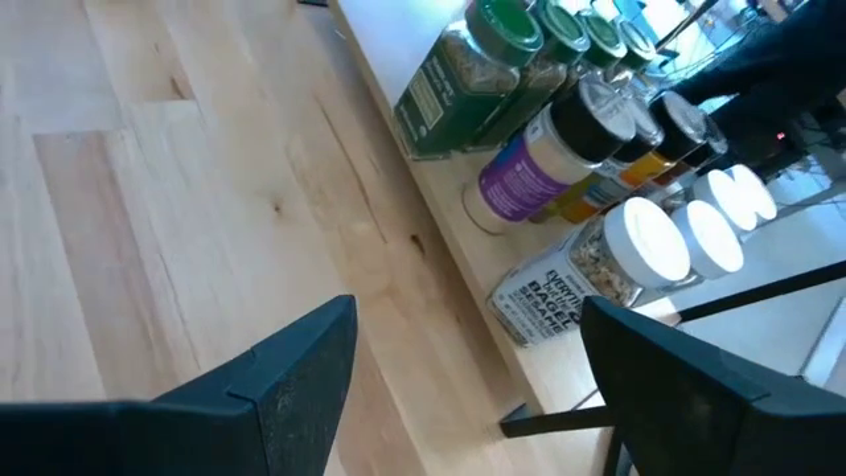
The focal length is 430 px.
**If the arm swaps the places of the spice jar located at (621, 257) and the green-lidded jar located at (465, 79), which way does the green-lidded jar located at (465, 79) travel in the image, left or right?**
right

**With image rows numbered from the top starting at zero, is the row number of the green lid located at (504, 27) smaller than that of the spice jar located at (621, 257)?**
yes

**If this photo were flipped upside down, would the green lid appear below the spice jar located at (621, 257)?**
yes

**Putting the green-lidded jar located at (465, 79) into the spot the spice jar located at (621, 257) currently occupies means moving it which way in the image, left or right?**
right

